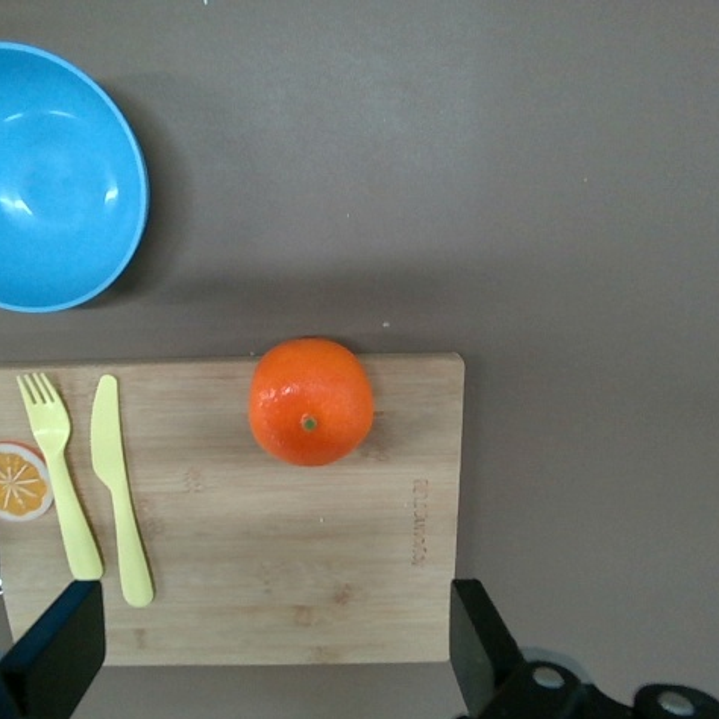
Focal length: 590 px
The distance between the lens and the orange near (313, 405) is 32 cm.
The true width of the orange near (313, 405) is 7 cm.
